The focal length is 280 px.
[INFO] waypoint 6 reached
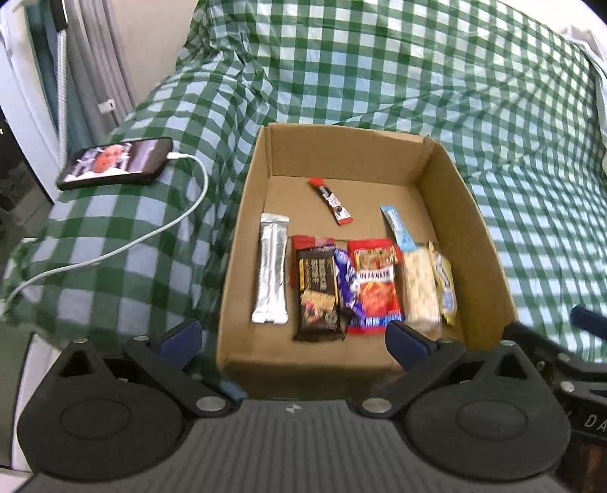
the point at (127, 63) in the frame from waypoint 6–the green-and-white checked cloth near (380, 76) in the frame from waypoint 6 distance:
82.1 centimeters
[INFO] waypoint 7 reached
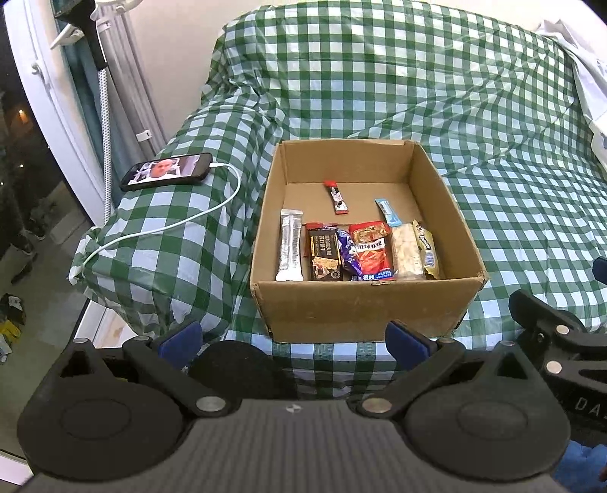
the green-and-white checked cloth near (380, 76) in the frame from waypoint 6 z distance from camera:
53.8 centimeters
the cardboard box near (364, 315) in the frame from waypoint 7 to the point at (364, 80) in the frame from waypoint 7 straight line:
64.5 centimeters
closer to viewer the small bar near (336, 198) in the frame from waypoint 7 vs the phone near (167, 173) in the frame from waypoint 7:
The phone
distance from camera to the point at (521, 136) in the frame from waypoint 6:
53.0 centimeters
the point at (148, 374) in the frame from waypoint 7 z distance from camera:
6.9 centimeters
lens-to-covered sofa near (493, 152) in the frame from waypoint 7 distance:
62.5 centimeters
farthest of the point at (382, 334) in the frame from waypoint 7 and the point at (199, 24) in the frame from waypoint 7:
The point at (199, 24) in the frame from waypoint 7
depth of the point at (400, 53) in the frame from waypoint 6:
49.7 centimeters
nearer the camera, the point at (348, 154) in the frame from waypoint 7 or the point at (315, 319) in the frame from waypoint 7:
The point at (315, 319) in the frame from waypoint 7
